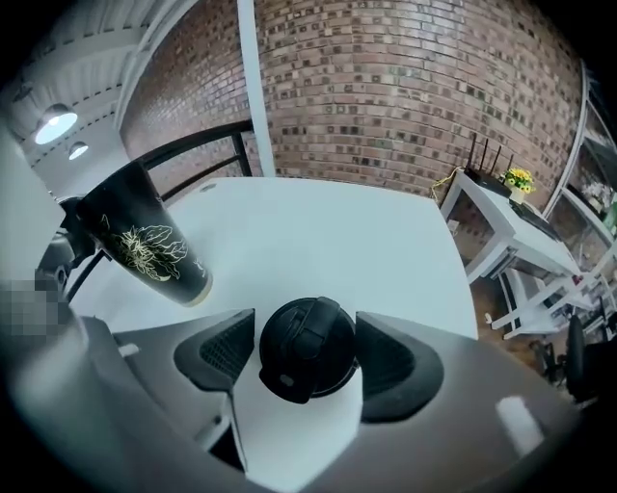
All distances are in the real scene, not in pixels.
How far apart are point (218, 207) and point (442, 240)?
0.503 metres

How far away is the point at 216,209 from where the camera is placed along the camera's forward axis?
1.097 feet

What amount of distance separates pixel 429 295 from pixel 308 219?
0.743 ft

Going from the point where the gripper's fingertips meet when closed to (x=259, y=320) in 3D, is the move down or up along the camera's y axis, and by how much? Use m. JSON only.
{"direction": "down", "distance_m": 0.035}

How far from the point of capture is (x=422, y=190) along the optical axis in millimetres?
758

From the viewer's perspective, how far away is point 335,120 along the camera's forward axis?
0.702 m

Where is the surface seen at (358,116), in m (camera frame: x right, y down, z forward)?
(0.283, -0.714, 0.641)

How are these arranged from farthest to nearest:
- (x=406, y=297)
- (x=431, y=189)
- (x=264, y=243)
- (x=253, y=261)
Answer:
(x=431, y=189) → (x=264, y=243) → (x=253, y=261) → (x=406, y=297)

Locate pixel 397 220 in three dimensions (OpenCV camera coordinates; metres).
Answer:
(0.171, -0.043, 0.249)

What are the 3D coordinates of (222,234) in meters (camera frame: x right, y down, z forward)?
(-0.169, -0.017, 0.262)

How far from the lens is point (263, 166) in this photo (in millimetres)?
931

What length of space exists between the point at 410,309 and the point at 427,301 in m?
0.028

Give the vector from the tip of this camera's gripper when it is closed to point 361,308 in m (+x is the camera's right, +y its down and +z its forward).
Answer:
(0.067, 0.021, 0.044)

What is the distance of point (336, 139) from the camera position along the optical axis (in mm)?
777

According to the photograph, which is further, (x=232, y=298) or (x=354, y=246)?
(x=354, y=246)

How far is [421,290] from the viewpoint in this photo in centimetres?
15.4

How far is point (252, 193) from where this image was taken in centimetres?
37.5

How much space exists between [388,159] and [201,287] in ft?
3.343

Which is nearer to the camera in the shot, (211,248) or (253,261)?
(253,261)

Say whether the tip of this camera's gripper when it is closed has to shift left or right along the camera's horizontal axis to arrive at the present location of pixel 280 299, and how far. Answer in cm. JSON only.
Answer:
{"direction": "left", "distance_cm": 2.7}

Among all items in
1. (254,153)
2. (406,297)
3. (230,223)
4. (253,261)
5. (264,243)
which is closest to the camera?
(406,297)

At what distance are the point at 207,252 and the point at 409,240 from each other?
1.149ft

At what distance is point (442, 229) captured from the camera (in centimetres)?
22.3

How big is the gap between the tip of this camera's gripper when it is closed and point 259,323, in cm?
7.4

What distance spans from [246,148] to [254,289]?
1.275 m

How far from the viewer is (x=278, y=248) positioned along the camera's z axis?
0.224m

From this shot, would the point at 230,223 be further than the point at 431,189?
No
